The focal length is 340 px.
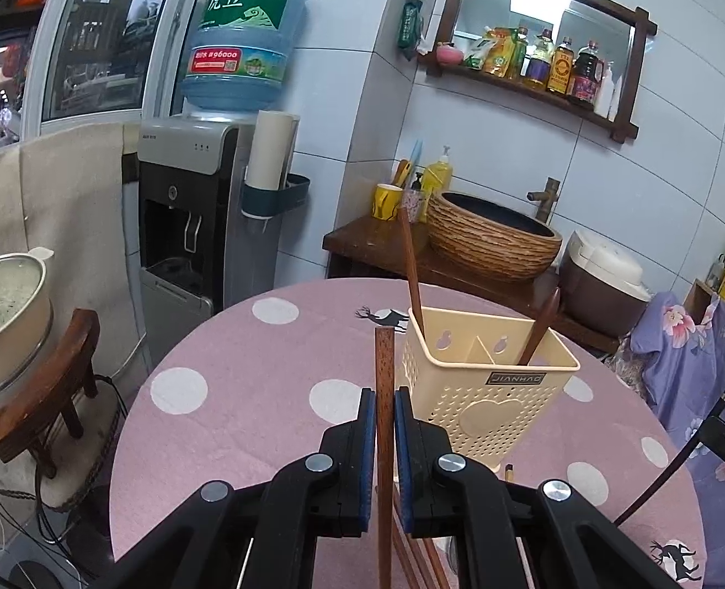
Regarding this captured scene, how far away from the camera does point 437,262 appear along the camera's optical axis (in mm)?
815

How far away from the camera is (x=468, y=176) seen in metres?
1.077

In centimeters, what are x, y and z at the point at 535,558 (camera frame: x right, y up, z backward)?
(3.5, -5.4, -4.7)

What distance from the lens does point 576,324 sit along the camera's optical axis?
680mm

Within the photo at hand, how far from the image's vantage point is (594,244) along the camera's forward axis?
2.095 feet

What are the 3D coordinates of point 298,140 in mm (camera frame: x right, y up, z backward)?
(-174, 412, -830)

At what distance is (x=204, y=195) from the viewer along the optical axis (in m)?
0.654

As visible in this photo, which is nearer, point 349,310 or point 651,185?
point 349,310

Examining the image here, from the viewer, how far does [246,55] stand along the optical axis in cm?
57.5

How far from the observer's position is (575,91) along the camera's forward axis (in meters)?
0.738

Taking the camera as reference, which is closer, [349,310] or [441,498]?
[441,498]

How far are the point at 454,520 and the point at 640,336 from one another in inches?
34.00

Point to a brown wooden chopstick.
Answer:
[385, 383]

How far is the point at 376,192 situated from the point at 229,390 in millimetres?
850

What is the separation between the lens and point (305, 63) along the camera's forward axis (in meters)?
0.735

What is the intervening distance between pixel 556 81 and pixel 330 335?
101.0cm

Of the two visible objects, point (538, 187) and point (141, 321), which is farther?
point (538, 187)

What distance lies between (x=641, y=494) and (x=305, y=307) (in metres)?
0.572
